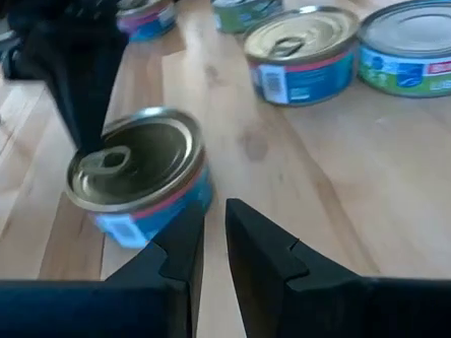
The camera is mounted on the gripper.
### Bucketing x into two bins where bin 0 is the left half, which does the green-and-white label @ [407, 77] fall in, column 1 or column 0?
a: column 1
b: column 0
a

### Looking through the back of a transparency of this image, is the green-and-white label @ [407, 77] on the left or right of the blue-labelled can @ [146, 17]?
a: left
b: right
a

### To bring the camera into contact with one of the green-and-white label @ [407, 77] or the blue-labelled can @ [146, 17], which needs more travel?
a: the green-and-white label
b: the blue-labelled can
b

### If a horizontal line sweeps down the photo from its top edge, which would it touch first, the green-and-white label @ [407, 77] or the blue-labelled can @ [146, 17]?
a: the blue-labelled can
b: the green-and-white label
a

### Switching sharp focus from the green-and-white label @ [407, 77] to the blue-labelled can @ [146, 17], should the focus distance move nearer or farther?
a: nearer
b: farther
b

